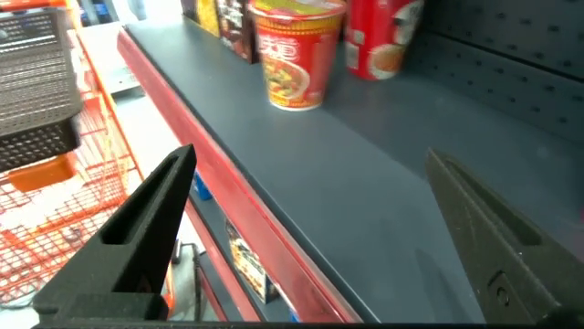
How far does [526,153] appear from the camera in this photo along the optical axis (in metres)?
0.324

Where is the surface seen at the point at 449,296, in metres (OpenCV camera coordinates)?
(0.117, 0.099, 0.221)

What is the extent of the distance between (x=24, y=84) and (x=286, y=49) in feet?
1.747

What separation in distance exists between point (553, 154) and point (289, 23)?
0.315m

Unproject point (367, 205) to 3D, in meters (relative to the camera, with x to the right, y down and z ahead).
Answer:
(0.071, 0.039, 0.281)

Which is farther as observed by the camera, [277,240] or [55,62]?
[55,62]

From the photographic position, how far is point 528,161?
12.47 inches

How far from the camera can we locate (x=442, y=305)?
216 mm

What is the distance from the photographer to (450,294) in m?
0.222

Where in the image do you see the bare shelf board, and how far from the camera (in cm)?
[366,183], 30.0 cm

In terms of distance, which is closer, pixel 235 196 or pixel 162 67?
pixel 235 196

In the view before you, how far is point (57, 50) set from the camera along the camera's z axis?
61.6 cm

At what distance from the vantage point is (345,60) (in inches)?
18.59

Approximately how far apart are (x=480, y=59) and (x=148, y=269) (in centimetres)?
42.9

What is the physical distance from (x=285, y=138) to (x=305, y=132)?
2.5cm

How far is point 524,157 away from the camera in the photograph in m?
0.320

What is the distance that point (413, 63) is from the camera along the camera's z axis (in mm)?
438
